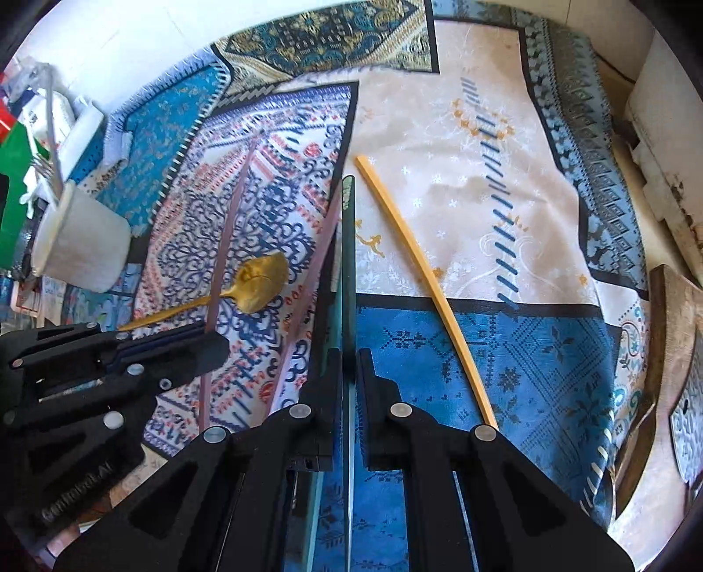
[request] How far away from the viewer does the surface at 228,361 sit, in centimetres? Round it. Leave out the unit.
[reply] 15
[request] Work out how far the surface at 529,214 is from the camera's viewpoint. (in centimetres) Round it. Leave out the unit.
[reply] 13
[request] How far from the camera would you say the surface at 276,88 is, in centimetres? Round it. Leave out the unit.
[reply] 22
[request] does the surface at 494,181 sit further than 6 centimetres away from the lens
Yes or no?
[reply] Yes.
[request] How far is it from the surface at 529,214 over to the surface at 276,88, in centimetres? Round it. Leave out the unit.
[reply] 26
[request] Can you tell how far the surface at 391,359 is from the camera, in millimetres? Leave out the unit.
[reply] 135
